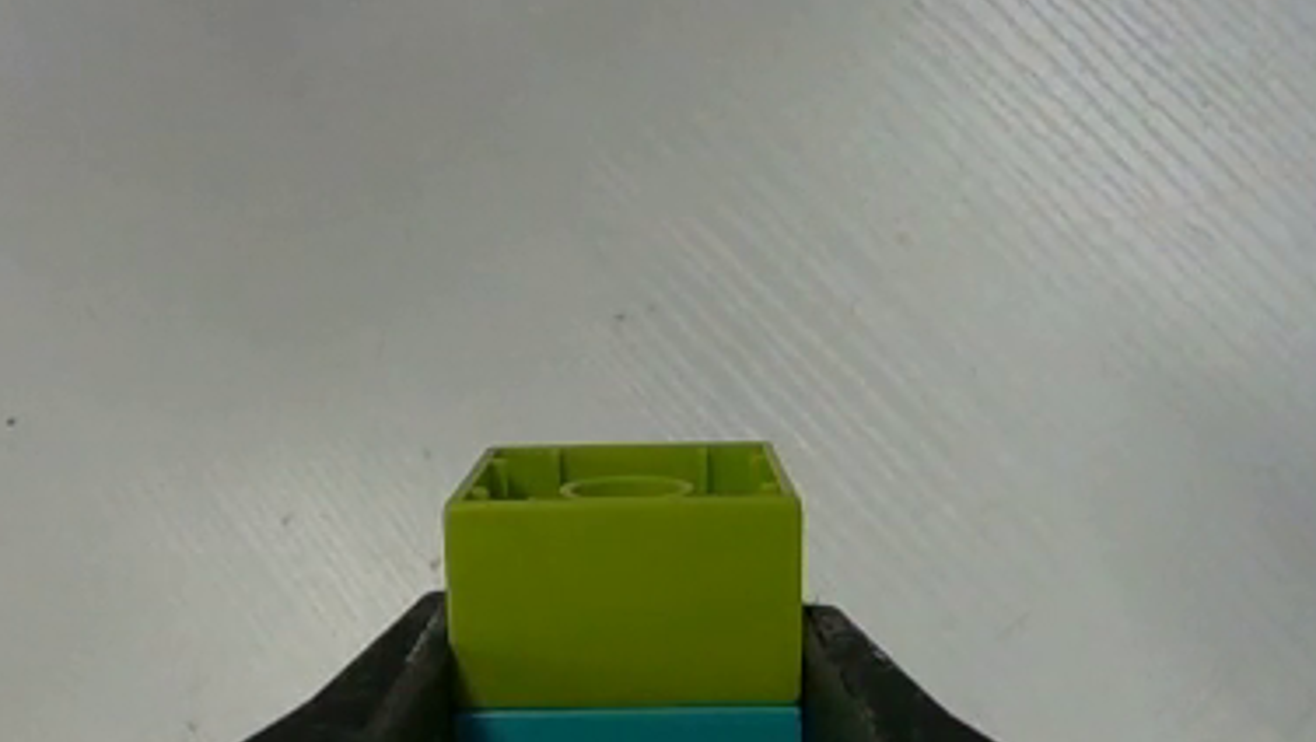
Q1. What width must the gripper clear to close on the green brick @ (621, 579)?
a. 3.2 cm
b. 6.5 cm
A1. a

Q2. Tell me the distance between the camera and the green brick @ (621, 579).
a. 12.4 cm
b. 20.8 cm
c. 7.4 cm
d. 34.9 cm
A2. a

